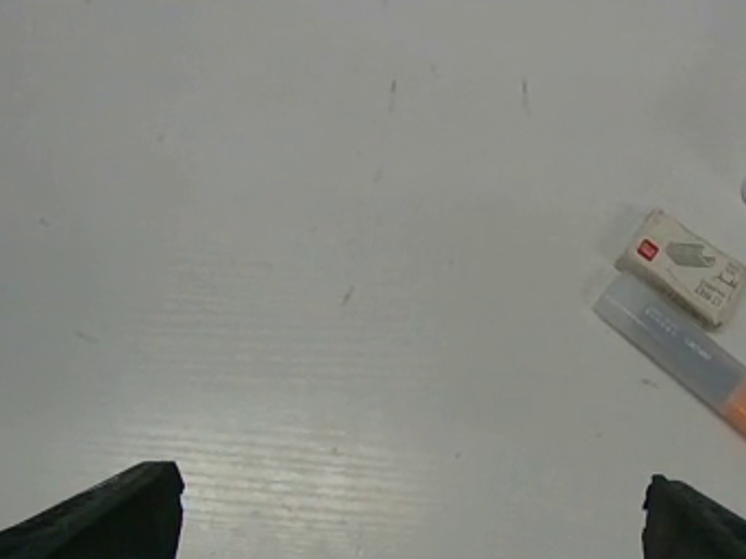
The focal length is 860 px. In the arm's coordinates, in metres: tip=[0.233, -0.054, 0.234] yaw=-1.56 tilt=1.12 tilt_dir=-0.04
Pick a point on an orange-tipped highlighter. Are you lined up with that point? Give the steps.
Orange-tipped highlighter: at (631, 309)
Spot straight below the gripper: (374, 552)
Offset right in the image ≈ 0.111 m
Offset up in the image ≈ 0.108 m
Image right, in the arm's axes = (cos(yaw), sin(yaw)) = (cos(-1.56), sin(-1.56)) = (0.011, -1.000)
Image up, in the arm's axes = (-sin(yaw), cos(yaw)) = (1.000, 0.011)
Move = offset right × image right + offset up × image up = 0.111 × (0.011, -1.000) + 0.108 × (1.000, 0.011) = (0.109, -0.110) m
New position = tip + move = (0.233, -0.054) + (0.109, -0.110) = (0.342, -0.164) m
Distance to move = √(0.109² + (-0.110)²) = 0.155 m
Lined up (within 0.02 m)? 0.155 ≥ 0.02, so no
